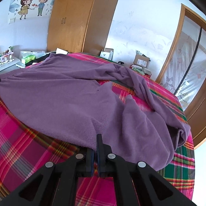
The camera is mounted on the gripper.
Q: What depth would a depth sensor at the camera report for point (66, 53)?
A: 62.5 cm
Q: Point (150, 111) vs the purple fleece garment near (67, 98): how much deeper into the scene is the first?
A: 6.7 cm
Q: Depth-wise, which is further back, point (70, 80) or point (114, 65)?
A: Point (114, 65)
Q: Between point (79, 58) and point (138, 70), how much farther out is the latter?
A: 63.5 cm
